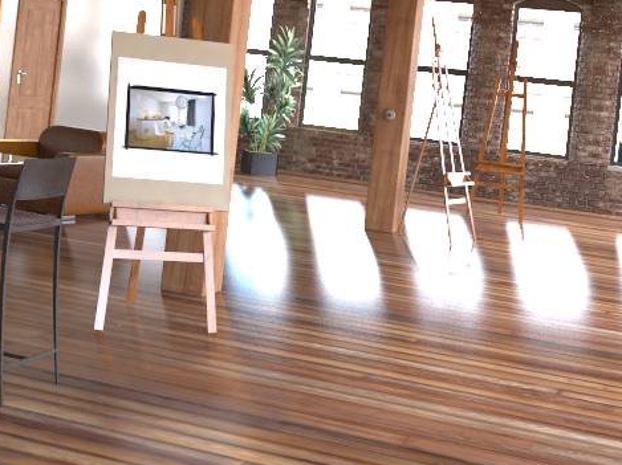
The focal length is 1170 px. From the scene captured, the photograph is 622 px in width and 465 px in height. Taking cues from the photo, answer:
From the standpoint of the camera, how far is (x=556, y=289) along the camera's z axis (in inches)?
362

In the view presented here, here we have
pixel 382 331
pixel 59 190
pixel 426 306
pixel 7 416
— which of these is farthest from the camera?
pixel 426 306

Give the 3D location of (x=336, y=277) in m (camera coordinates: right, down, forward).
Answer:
(0.18, 0.32, 8.62)

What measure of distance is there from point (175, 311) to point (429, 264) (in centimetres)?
339

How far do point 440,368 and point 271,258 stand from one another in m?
3.12

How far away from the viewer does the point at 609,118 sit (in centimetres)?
1543

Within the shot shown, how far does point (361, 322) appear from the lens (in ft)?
23.4

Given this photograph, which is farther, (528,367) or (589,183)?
(589,183)

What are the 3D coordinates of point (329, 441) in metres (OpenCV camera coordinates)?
(0.07, 0.82, 4.78)

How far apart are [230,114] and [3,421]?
251cm

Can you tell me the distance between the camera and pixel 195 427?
4.78 meters

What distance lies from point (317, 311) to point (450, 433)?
232 cm

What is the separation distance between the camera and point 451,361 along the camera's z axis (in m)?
6.40

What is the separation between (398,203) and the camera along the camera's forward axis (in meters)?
11.6

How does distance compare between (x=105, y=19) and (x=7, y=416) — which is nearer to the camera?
(x=7, y=416)

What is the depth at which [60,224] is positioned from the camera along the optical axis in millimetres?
5063

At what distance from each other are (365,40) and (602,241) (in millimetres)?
5311

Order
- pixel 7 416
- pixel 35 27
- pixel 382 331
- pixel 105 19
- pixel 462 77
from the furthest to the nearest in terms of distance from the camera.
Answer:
1. pixel 462 77
2. pixel 105 19
3. pixel 35 27
4. pixel 382 331
5. pixel 7 416

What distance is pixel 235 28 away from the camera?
23.6 feet

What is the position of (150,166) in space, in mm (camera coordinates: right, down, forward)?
(-867, -358, 6349)

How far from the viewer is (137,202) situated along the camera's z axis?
6.30 m

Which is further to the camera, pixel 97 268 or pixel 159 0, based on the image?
pixel 159 0

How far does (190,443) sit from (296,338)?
2.00 meters
